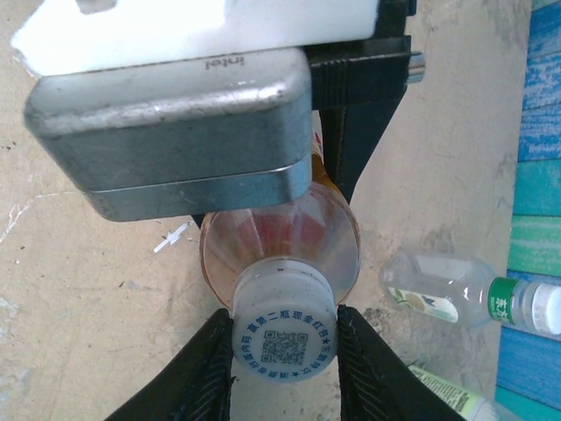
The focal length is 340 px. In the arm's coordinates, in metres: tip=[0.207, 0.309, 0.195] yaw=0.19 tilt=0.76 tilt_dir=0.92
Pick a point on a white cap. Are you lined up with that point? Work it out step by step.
White cap: at (282, 333)
Spot straight below the gripper: (285, 325)
Gap right in the image ~ -0.005 m
Gap up in the image ~ 0.000 m
Image right, in the arm's axes = (cos(yaw), sin(yaw)) = (cos(0.19), sin(0.19)) = (0.982, 0.189)
Image up, in the arm's axes = (-sin(yaw), cos(yaw)) = (-0.189, 0.982)
Move = gap right * image right + gap up * image up = -0.005 * (0.982, 0.189) + 0.000 * (-0.189, 0.982) = (-0.005, -0.001) m
Target = tip + move = (0.207, 0.309) + (-0.005, -0.001) = (0.202, 0.308) m
Length of the move = sqrt((-0.005)**2 + (-0.001)**2) = 0.005 m
Lined up (within 0.02 m)? 0.005 < 0.02, so yes
